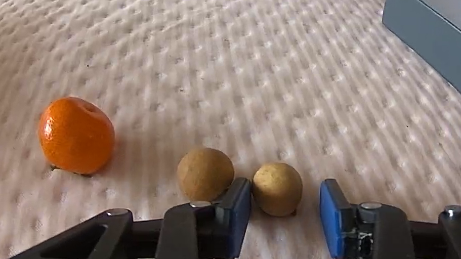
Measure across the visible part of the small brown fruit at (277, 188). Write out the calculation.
True size ≈ 2.4 cm
Opposite edges: (277, 162), (277, 216)
Size in the image = 216 - 162 = 54 px
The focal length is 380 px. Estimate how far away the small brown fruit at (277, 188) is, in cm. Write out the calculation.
Distance from the camera = focal length * true size / size in the image = 380 * 2.4 / 54 = 16.9 cm
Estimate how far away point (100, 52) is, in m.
0.25
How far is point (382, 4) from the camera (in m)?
0.35
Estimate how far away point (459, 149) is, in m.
0.21
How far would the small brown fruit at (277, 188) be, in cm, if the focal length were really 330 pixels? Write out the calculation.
Distance from the camera = focal length * true size / size in the image = 330 * 2.4 / 54 = 14.7 cm
